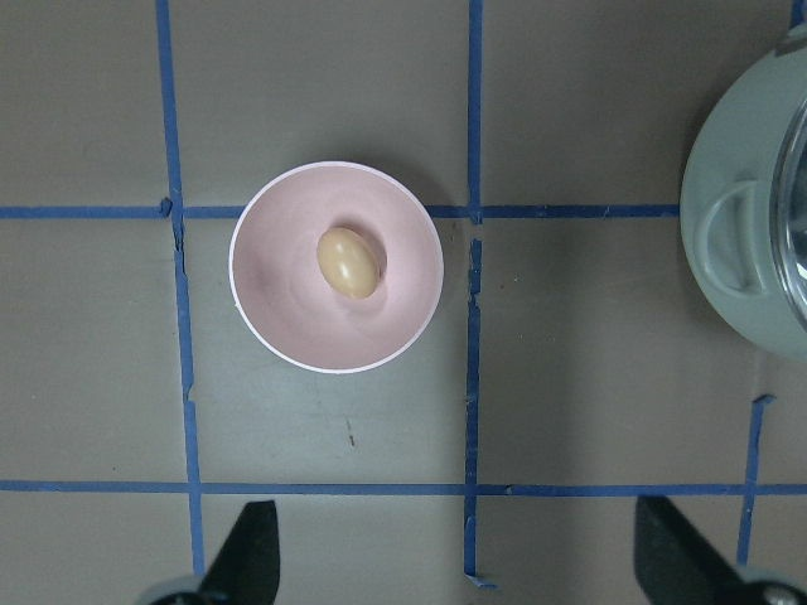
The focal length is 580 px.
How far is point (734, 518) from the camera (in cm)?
50.8
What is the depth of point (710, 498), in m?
0.505
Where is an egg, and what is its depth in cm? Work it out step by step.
Position in the image: (348, 264)
Endpoints: (321, 236), (375, 290)
Apparent size = √((375 − 321)² + (290 − 236)²) = 76 px
Real size ≈ 5.7 cm
Depth = focal length × real size / apparent size = 580 × 5.7 / 76 = 43.5 cm
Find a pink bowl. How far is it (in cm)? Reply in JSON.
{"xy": [318, 328], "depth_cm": 46.2}
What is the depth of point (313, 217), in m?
0.456
